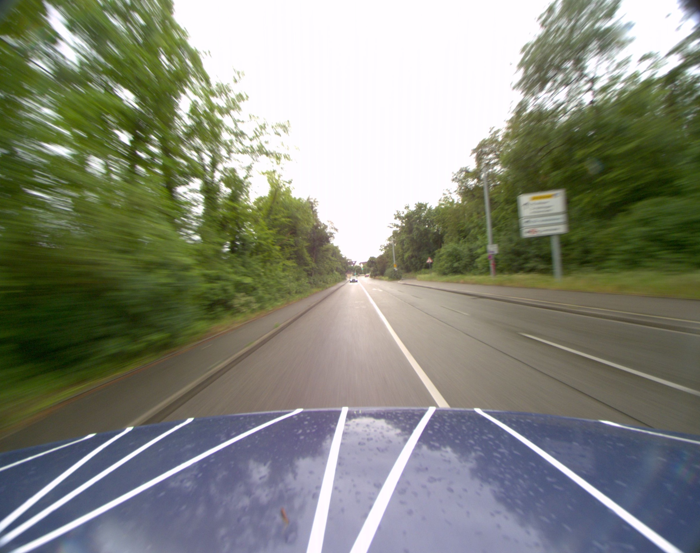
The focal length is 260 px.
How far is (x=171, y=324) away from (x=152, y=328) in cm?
31

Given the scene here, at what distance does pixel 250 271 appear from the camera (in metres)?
11.9

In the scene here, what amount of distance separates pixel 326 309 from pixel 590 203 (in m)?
15.0

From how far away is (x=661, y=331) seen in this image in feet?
19.1

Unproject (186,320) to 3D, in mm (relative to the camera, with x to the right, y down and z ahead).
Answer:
(-3546, 949, 5513)

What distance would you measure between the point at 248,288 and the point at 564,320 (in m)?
11.7

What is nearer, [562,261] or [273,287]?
[273,287]

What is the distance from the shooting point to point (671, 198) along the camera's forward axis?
40.5 ft

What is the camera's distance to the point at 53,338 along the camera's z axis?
3.71 metres

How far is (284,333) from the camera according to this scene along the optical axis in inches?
306

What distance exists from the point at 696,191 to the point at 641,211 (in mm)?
2153

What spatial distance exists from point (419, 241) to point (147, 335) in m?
55.6

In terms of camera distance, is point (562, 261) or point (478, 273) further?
point (478, 273)

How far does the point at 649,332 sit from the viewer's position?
5.99m

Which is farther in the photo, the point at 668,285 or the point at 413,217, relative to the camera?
the point at 413,217

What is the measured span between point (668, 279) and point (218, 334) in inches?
600

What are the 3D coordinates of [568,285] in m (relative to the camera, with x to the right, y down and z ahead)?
(10.29, 0.41, 12.33)

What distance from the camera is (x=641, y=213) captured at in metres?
10.7

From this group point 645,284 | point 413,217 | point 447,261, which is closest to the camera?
point 645,284

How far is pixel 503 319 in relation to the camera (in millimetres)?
8486

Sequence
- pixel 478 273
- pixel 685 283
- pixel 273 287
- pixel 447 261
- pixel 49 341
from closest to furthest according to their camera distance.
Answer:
pixel 49 341, pixel 685 283, pixel 273 287, pixel 478 273, pixel 447 261

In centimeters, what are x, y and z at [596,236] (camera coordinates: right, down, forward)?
(1234, -199, 1317)

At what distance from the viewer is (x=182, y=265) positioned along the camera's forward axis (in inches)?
208
